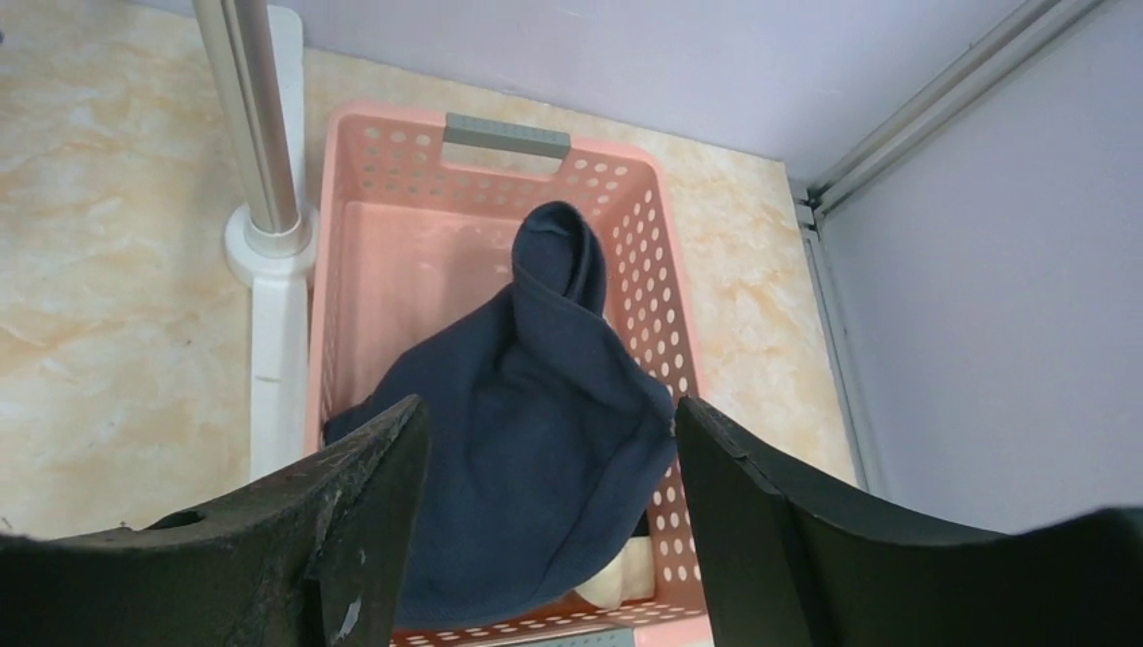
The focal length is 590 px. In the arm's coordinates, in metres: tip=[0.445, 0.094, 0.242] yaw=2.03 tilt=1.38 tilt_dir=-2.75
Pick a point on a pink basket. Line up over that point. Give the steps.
Pink basket: at (422, 214)
Spot straight below the gripper: (458, 511)
Gap right in the image ≈ -0.034 m
Gap up in the image ≈ 0.210 m
Image right, in the arm's axes = (cos(yaw), sin(yaw)) = (cos(2.03), sin(2.03)) = (-0.443, 0.896)
Image up, in the arm's axes = (-sin(yaw), cos(yaw)) = (-0.896, -0.443)
Move = gap right × image right + gap up × image up = -0.034 × (-0.443, 0.896) + 0.210 × (-0.896, -0.443) = (-0.173, -0.123) m
Target = tip + move = (0.445, 0.094) + (-0.173, -0.123) = (0.272, -0.029) m
Length of the move = √((-0.173)² + (-0.123)²) = 0.212 m
Already lined up (within 0.02 m)? 0.212 ≥ 0.02, so no
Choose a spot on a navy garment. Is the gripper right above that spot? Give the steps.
Navy garment: at (549, 410)
Spot straight below the gripper: (458, 511)
Gap right in the image ≈ 0.043 m
Gap up in the image ≈ 0.055 m
Image right, in the arm's axes = (cos(yaw), sin(yaw)) = (cos(2.03), sin(2.03)) = (-0.443, 0.896)
Image up, in the arm's axes = (-sin(yaw), cos(yaw)) = (-0.896, -0.443)
Move = gap right × image right + gap up × image up = 0.043 × (-0.443, 0.896) + 0.055 × (-0.896, -0.443) = (-0.068, 0.014) m
Target = tip + move = (0.445, 0.094) + (-0.068, 0.014) = (0.377, 0.108) m
Length of the move = √((-0.068)² + 0.014²) = 0.069 m
Lined up (within 0.02 m)? 0.069 ≥ 0.02, so no
